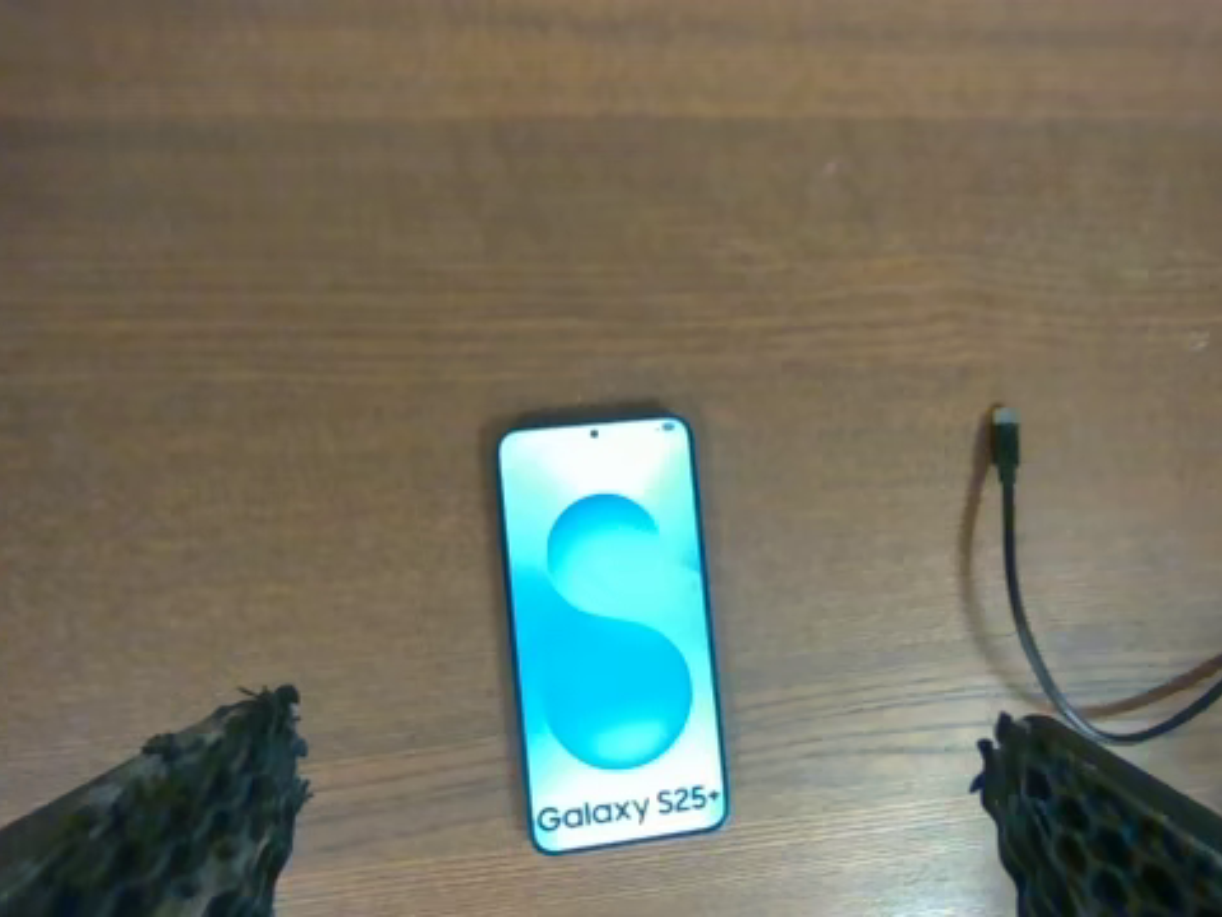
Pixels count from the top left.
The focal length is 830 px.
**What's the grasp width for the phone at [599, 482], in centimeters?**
The width of the phone at [599, 482] is 7.5 centimeters.

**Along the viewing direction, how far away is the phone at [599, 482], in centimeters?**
From the lens, the phone at [599, 482] is about 31.2 centimeters away.

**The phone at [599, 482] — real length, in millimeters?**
Lengthwise, the phone at [599, 482] comes in at around 157 millimeters.

